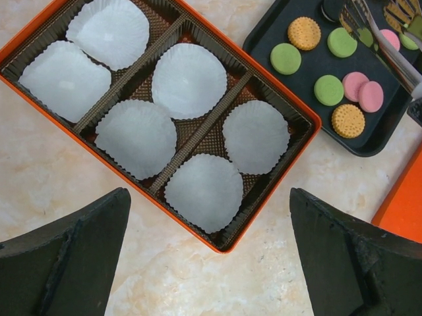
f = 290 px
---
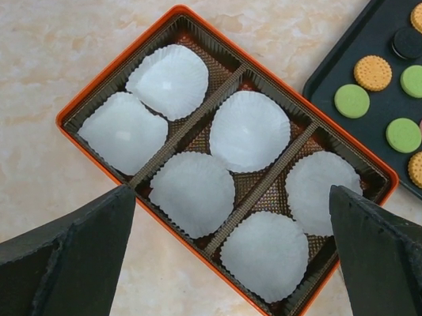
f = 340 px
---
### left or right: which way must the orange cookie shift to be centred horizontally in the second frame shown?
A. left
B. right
A.

